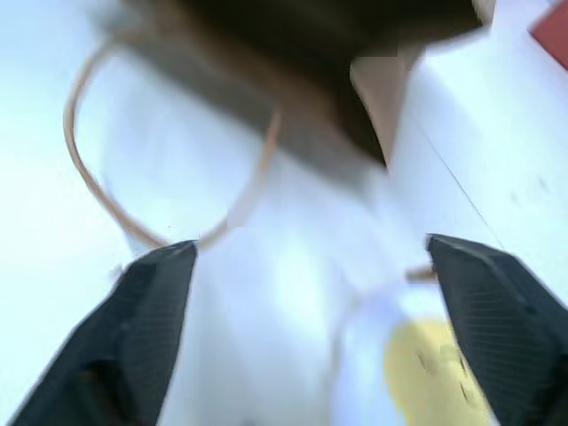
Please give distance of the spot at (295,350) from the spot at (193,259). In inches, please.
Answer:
3.1 inches
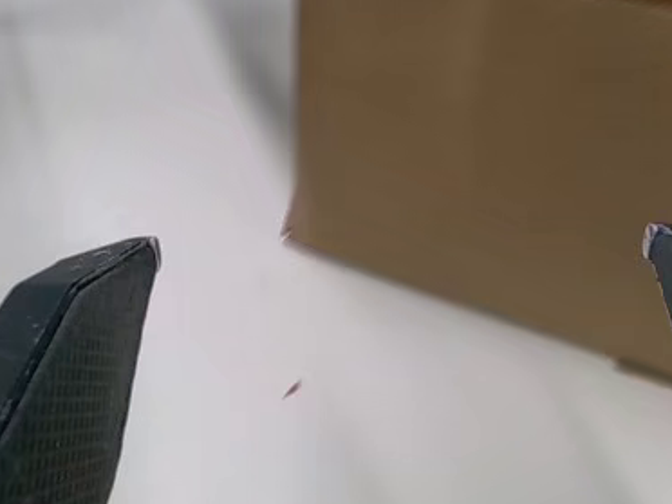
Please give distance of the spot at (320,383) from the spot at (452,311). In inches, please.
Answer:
2.4 inches
